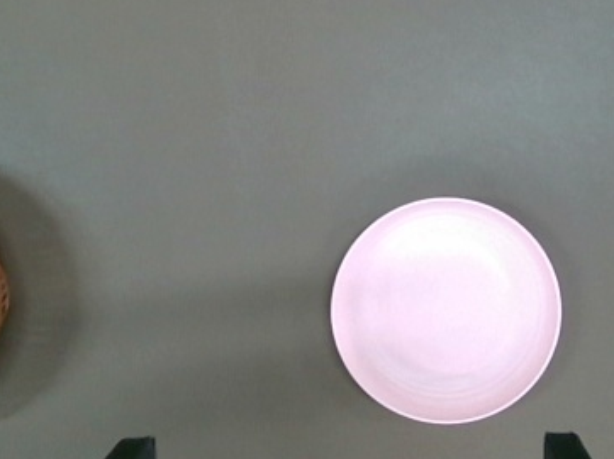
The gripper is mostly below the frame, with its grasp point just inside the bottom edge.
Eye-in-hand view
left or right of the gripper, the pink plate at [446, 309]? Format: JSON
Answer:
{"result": "right"}
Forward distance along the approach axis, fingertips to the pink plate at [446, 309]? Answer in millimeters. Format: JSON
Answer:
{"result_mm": 406}
